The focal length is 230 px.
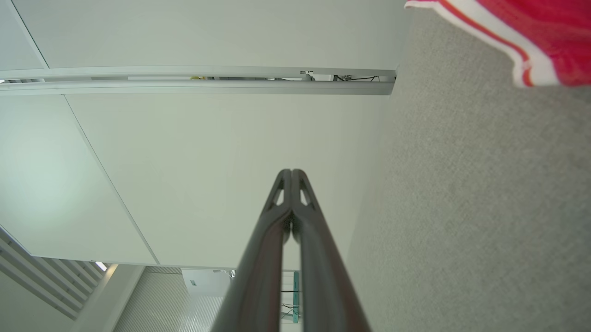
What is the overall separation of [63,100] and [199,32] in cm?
56.1

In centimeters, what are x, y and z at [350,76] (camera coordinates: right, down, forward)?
(15.8, -24.6, 64.6)

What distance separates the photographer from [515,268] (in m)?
0.132

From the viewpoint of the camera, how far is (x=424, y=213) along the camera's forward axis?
0.233 m

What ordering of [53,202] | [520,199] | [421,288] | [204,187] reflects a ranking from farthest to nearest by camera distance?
[53,202], [204,187], [421,288], [520,199]

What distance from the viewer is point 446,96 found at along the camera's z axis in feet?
0.672

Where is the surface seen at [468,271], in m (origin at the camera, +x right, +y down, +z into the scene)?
(0.133, 0.084, 0.169)

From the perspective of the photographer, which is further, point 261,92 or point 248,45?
point 261,92

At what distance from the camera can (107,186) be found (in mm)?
961

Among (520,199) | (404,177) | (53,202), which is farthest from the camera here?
(53,202)

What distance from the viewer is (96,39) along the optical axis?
609 millimetres

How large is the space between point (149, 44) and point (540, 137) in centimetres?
78.9

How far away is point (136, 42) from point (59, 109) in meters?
0.433

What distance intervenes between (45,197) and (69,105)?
0.640 meters

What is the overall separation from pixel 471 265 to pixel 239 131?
2.274 ft

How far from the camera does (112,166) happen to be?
891 mm

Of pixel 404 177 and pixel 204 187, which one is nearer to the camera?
pixel 404 177

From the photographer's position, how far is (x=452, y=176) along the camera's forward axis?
0.191 metres

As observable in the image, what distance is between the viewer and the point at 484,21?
0.104 m

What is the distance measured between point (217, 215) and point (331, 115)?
677mm

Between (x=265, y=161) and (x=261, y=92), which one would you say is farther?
(x=265, y=161)

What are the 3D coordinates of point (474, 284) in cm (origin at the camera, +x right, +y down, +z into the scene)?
(13.4, 9.1, 16.3)

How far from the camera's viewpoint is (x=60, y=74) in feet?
2.202
